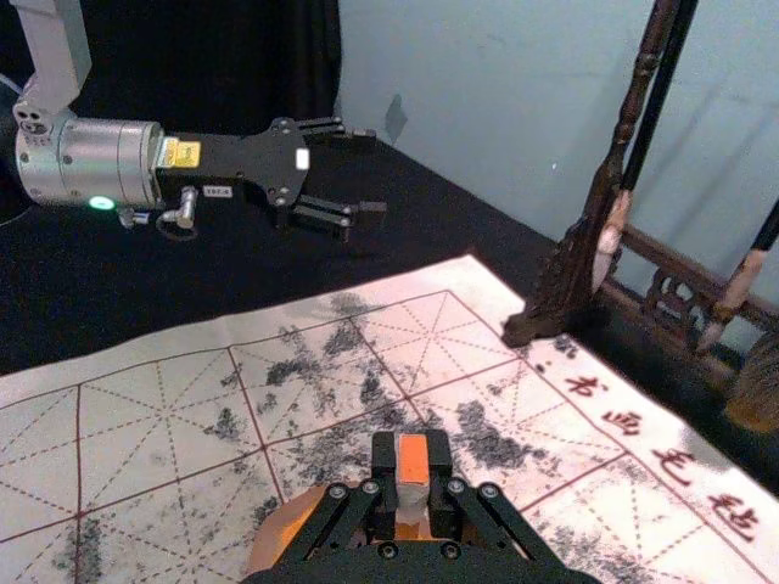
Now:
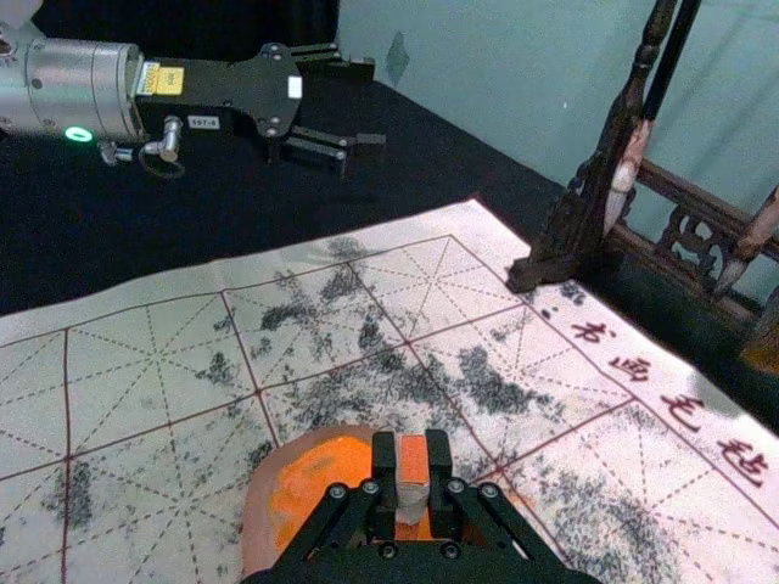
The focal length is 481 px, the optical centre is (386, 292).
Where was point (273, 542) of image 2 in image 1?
out of view
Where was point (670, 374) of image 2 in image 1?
[661, 427]
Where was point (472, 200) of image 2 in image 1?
[468, 255]
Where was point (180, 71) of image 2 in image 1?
[197, 145]
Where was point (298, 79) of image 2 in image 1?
[305, 151]
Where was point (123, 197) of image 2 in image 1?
[134, 254]
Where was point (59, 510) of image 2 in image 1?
[69, 569]
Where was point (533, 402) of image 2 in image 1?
[529, 456]
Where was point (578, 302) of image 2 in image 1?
[571, 356]
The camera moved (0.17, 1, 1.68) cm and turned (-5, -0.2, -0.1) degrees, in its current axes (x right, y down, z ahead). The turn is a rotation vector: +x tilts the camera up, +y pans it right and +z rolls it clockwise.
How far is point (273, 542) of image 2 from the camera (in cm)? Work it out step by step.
In image 1: out of view, so can't triangulate
Depth by eye ≈ 20.2 cm
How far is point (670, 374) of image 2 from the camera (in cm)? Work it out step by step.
In image 1: (661, 427)
Lens distortion: small
Corrected for the turn = (661, 427) rotated by (5, 0.2, 0.1) degrees = (657, 383)
Disparity in x = 657 − 670 = -13 px
Pixels from centre = 657 − 386 = 271 px
Depth = (focal length × move right − pixels from centre × move ahead) / disparity = (481 × 0.17 − 271 × 1.68) / (-13) = (81.77 − 455.28) / (-13) = -373.51 / (-13) = 28.7 cm
